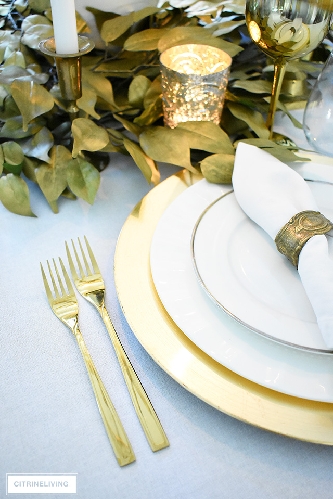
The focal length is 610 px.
- depth at the lit votive candle at [194, 83]: 59.2 cm
- sensor-to-fork handle at [137, 392] distance: 45.5 cm
- the wine glass stem at [275, 93] z distance from camera: 63.0 cm
- est. distance the gold-painted leaf at [195, 37] to the brass candlestick holder at [68, 70]: 16.3 cm
- depth at the brass candlestick holder at [68, 70]: 56.2 cm
- sensor-to-gold salad fork at [131, 378] distance: 46.2 cm
- distant one of the point at [147, 325], the point at [206, 103]: The point at [206, 103]
